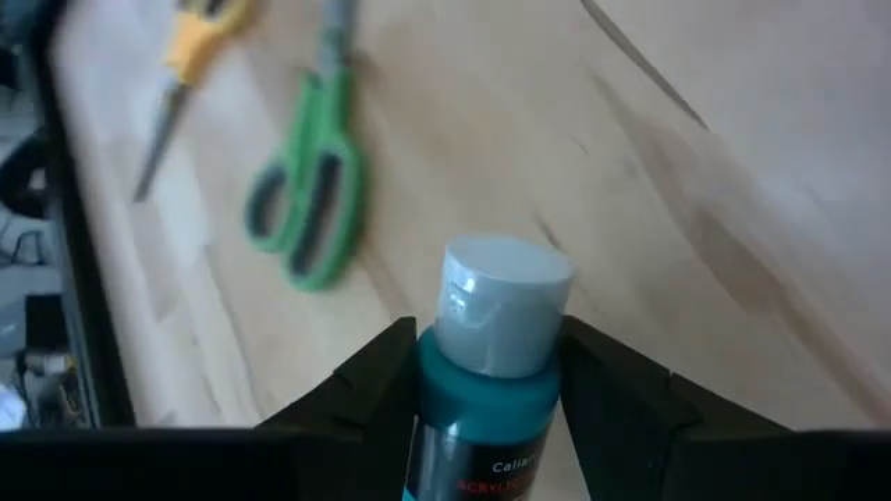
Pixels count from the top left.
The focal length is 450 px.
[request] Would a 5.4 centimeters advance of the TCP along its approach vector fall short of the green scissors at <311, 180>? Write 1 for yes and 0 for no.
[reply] 1
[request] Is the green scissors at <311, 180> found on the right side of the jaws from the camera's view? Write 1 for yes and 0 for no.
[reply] 0
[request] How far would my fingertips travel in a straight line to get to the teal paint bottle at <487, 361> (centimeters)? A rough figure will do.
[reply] 2
